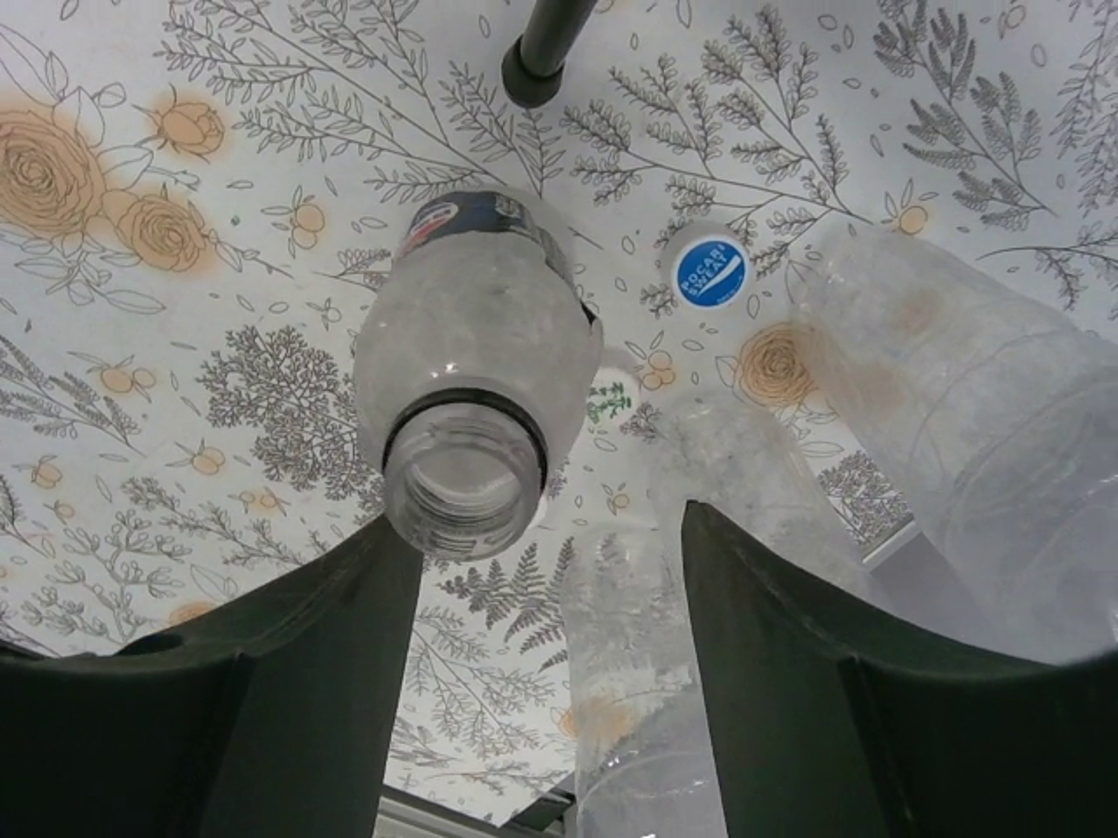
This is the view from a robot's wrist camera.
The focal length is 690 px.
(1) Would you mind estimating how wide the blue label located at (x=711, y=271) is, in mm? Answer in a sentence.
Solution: The breadth of the blue label located at (x=711, y=271) is about 25 mm.
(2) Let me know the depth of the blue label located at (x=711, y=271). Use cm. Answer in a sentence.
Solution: The blue label located at (x=711, y=271) is at a depth of 24.4 cm.
